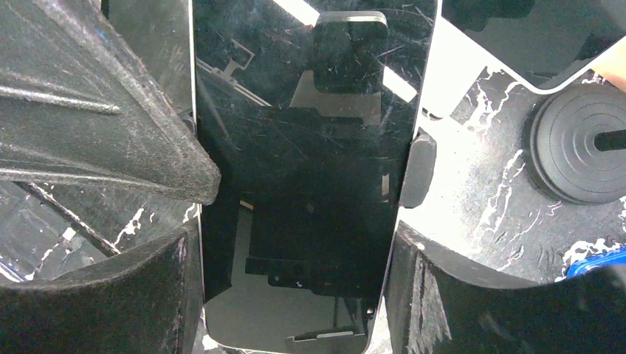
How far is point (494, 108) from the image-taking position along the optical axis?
30.1cm

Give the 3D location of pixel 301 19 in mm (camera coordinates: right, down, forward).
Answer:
(-4, -47, 92)

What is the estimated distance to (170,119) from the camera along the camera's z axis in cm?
8.6

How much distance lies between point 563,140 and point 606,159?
0.042 meters

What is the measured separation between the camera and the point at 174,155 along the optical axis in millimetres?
91

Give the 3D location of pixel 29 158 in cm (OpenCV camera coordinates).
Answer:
(-7.5, -0.6, 8.3)

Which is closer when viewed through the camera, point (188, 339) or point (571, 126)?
point (188, 339)

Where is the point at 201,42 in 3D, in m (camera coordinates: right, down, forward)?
(-0.034, -0.041, 0.095)

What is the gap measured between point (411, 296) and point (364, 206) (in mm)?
32

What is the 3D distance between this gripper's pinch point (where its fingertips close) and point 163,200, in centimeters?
19.7

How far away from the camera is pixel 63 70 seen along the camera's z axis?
75 mm

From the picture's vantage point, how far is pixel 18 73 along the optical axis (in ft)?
0.238

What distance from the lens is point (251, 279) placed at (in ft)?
0.400

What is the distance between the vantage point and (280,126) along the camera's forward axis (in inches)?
4.07

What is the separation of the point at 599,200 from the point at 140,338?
0.363m

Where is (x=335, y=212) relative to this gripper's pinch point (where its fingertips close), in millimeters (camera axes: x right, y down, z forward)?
(15, -6, -38)

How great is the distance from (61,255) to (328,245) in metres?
0.305

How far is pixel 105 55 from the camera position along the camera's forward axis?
75 mm

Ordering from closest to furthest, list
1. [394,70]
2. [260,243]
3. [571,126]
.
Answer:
[394,70]
[260,243]
[571,126]

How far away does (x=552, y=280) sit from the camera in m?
0.295

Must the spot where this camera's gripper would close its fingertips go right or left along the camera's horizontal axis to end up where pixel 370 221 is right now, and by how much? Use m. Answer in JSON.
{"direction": "right", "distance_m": 0.027}

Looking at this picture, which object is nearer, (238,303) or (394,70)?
(394,70)

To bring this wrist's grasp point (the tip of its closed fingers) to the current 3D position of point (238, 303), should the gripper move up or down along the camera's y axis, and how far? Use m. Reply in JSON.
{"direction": "down", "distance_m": 0.031}

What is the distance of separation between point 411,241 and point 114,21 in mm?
335

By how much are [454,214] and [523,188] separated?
7.0 centimetres

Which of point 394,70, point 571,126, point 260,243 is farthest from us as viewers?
point 571,126
